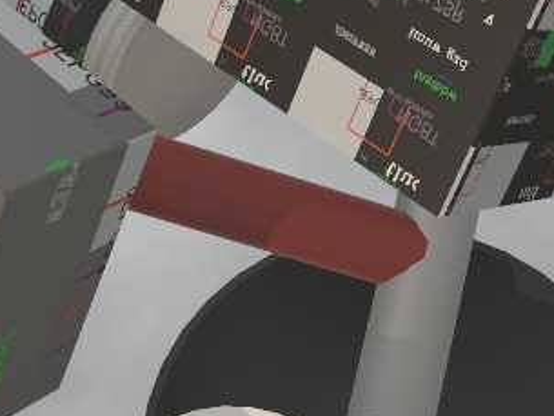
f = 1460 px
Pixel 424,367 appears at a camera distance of 44.6 cm.
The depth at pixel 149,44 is 48.7 cm.
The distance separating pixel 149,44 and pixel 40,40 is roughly 10.5 cm.
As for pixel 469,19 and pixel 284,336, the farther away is pixel 284,336.
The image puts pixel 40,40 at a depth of 38.4 cm.
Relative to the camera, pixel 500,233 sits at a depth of 51.5 cm.
